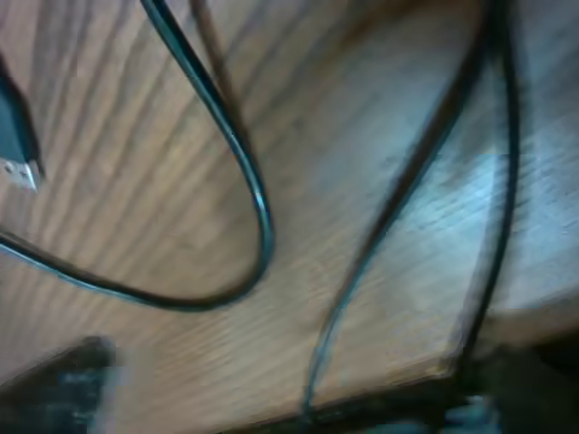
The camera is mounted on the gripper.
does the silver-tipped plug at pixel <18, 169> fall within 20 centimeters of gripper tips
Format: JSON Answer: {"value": true}
